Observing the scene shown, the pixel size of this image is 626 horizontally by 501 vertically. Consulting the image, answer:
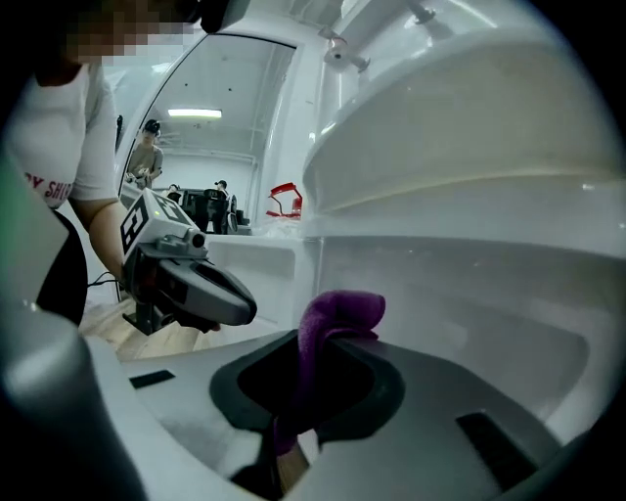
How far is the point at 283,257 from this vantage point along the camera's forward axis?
264mm

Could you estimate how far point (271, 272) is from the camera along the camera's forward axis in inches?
10.92

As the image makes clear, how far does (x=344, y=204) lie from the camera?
108 mm

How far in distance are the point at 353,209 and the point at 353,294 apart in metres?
0.06

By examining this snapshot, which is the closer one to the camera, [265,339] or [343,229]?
[265,339]

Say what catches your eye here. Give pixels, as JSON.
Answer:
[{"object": "cabinet", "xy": [470, 263]}]

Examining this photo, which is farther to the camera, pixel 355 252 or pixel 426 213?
pixel 355 252

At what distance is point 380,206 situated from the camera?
0.08m

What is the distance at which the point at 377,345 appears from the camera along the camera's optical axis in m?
0.07

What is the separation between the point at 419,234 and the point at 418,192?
0.065ft

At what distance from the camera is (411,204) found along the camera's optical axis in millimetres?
62

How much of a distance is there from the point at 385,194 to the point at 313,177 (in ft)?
0.20

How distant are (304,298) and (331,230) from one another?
0.13 m

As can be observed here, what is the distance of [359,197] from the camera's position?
93 millimetres

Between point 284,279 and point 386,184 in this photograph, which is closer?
point 386,184

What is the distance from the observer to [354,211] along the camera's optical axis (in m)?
0.10

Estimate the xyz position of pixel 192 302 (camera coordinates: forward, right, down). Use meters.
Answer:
(0.100, -0.102, 0.042)

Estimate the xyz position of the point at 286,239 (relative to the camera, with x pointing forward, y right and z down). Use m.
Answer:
(0.223, -0.042, -0.020)
